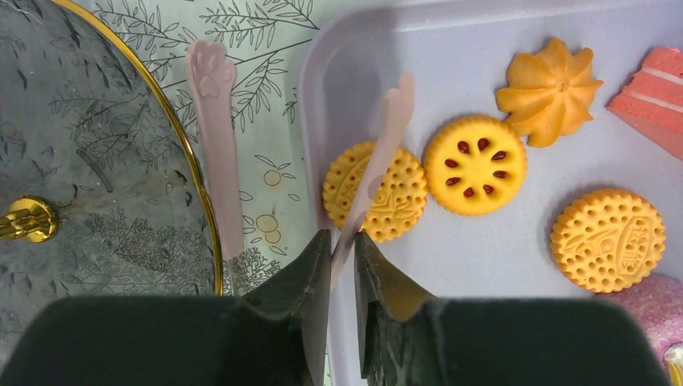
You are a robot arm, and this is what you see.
Question: Estimate the distance between the camera and point (592, 262). Use centimeters. A rough figure will do.
Answer: 16 cm

Question: Which is closer: point (299, 337), point (124, 31)?
Answer: point (299, 337)

Question: what is distance of point (244, 97) to the camera
Use centimeters. A rough figure will do.
Answer: 17 cm

